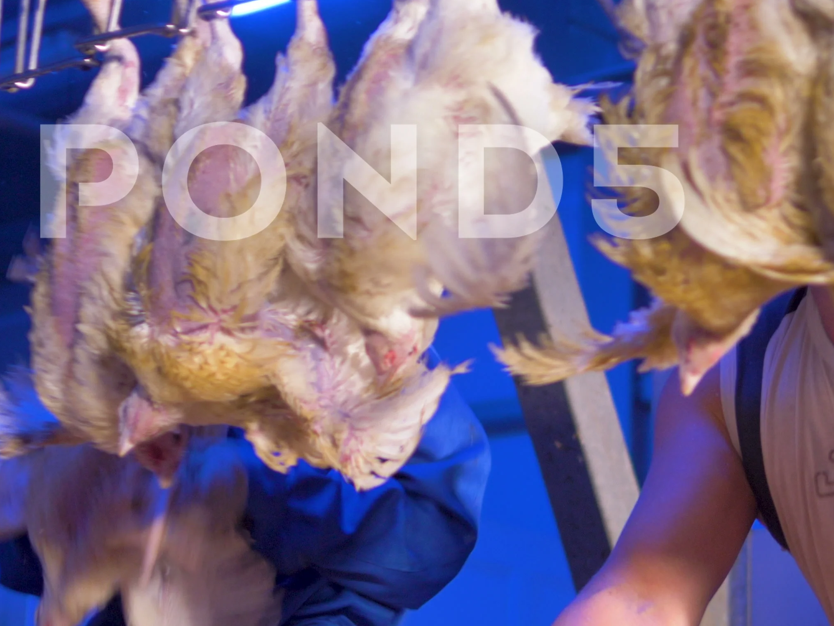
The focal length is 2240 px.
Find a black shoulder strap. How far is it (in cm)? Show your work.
Position in the image: (755, 405)
Edges: (770, 301), (774, 538)
Size in the image = √((774 − 770)² + (538 − 301)²) = 237 px
Real size ≈ 21.6 cm
Distance from the camera = focal length × real size ÷ size in the image = 2240 × 21.6 ÷ 237 = 204.2 cm
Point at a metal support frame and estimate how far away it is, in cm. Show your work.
Position in the image: (572, 418)
Edges: (544, 231), (601, 567)
Size in the image = √((601 − 544)² + (567 − 231)²) = 341 px
Real size ≈ 35.3 cm
Distance from the camera = focal length × real size ÷ size in the image = 2240 × 35.3 ÷ 341 = 231.9 cm
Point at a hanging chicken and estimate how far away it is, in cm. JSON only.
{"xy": [243, 284], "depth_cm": 199.6}
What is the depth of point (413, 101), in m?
1.903
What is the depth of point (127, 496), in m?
2.247
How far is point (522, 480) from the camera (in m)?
3.257
